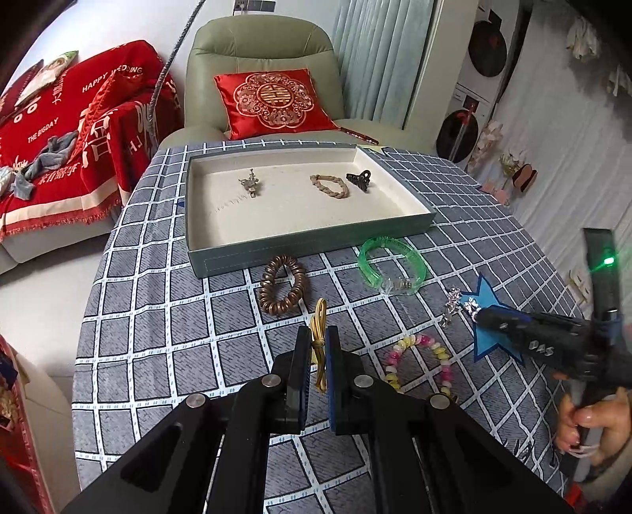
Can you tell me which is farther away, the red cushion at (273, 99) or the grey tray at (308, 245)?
Farther: the red cushion

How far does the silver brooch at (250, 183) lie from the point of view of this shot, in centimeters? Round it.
It's about 30cm away.

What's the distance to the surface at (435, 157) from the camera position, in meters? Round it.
It's roughly 0.57m from the lens.

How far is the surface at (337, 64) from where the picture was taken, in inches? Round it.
37in, roughly.

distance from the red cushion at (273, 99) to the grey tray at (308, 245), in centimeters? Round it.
My estimate is 80cm.

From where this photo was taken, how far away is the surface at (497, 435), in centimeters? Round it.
14cm or so.

